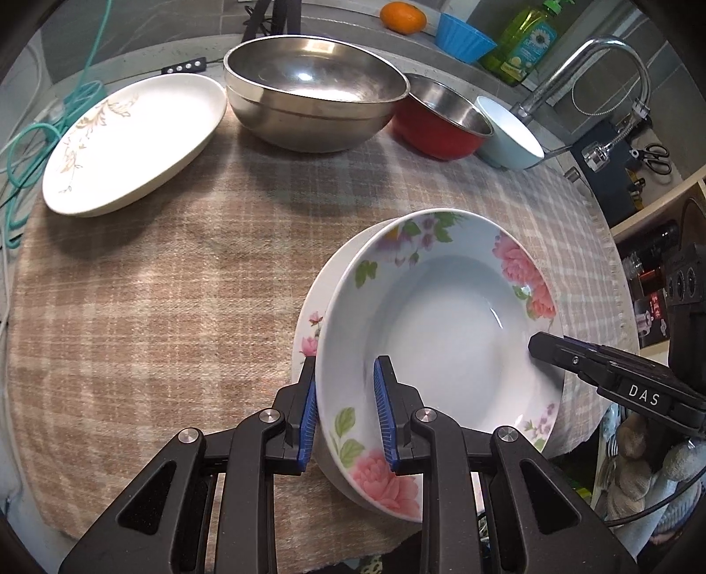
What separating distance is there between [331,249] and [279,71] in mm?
170

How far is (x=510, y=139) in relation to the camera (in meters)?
0.22

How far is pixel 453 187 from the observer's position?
0.23 m

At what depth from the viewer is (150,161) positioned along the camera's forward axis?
158 mm

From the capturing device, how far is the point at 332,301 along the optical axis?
0.347 ft

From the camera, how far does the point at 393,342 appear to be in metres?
0.14

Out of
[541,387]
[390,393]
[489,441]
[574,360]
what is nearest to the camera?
[489,441]

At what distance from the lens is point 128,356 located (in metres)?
0.12

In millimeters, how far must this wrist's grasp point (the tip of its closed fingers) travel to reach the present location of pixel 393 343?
27

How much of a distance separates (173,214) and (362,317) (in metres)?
0.14

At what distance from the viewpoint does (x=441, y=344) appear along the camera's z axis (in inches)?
5.87

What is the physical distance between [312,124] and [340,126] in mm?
18

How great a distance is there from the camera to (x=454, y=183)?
238mm

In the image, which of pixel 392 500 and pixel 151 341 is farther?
pixel 151 341

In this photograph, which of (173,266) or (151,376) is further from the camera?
(173,266)

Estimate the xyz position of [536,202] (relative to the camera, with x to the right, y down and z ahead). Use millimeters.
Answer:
(262, -127, 295)

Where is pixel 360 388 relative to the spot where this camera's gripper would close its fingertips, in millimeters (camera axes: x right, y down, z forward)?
(6, 8, -13)

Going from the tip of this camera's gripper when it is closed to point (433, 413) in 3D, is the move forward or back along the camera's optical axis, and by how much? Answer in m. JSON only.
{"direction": "back", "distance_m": 0.053}

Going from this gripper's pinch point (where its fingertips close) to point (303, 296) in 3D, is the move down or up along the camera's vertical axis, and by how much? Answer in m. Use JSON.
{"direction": "up", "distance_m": 0.033}

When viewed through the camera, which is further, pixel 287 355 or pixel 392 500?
pixel 287 355

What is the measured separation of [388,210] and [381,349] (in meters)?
0.12

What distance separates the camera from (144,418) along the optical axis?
114 mm

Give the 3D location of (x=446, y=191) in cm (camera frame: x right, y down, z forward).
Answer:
(9.1, -9.5, 22.9)

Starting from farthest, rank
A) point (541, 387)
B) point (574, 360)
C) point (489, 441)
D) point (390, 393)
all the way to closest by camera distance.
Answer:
point (541, 387) > point (574, 360) > point (390, 393) > point (489, 441)

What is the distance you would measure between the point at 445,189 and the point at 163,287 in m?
0.24

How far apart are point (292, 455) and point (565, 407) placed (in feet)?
0.99

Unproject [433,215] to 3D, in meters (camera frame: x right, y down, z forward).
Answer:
(0.044, -0.041, 0.133)
